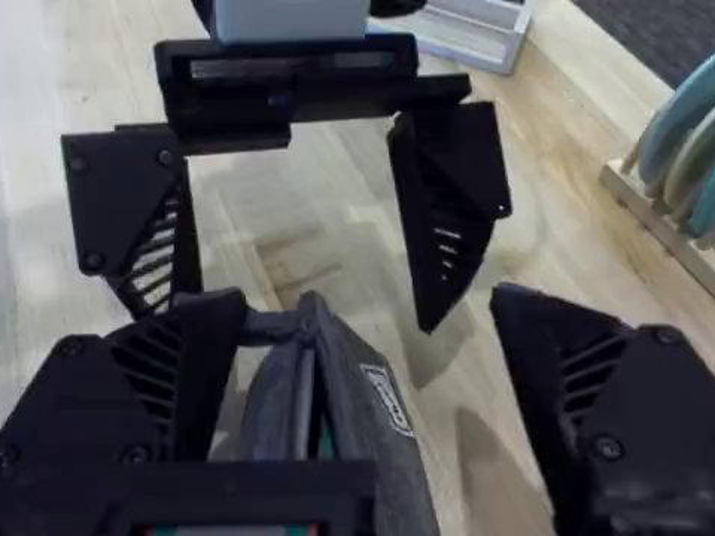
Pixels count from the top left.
Any wooden dish rack in view? Answer: Yes.
Using depth, how far is point x=96, y=110 from the pouch near x=315, y=402? Answer: Approximately 31.3 cm.
